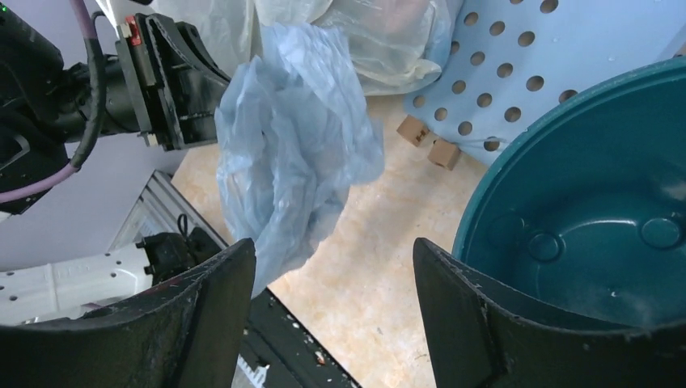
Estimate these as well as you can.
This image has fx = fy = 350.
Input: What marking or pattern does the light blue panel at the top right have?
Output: Rows of round holes
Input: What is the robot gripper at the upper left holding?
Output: A crumpled light blue plastic bag
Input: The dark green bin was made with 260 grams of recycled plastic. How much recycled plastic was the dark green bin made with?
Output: The dark green bin was made with 260 grams of recycled plastic.
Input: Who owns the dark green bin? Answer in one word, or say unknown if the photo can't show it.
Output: Unknown
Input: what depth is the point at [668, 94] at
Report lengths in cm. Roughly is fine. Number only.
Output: 19
